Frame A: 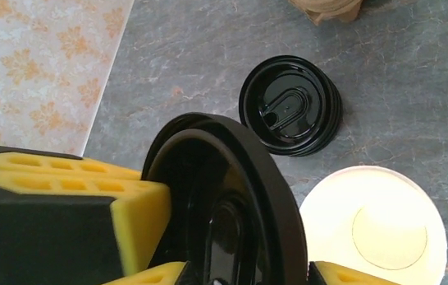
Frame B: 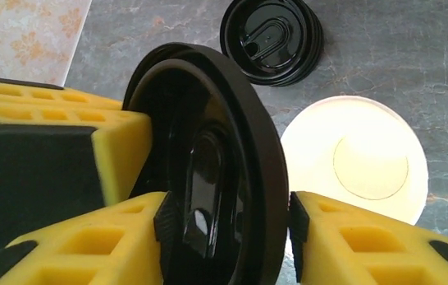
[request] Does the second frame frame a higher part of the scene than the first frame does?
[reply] No
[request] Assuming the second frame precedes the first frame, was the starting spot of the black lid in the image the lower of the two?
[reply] No
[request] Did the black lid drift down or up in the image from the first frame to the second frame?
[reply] Up
